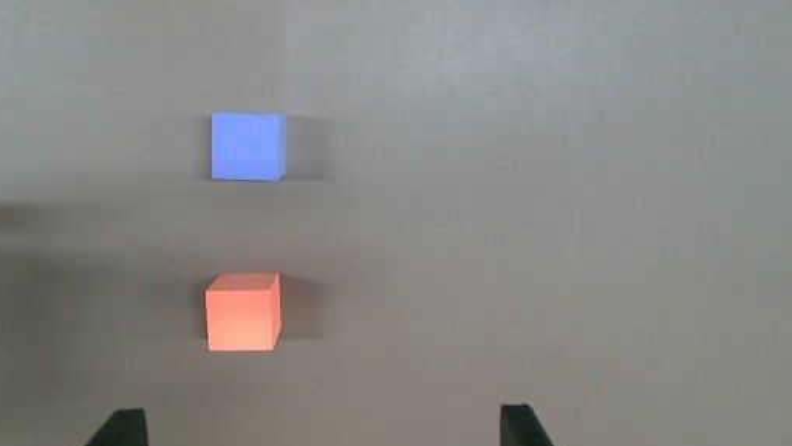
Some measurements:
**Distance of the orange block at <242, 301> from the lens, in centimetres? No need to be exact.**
57 centimetres.

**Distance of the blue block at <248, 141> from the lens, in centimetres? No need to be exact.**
54 centimetres.

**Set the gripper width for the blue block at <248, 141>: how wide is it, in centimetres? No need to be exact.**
7 centimetres.

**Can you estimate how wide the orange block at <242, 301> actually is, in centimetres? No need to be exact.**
7 centimetres.

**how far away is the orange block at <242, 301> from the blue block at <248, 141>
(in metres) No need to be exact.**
0.15 metres.

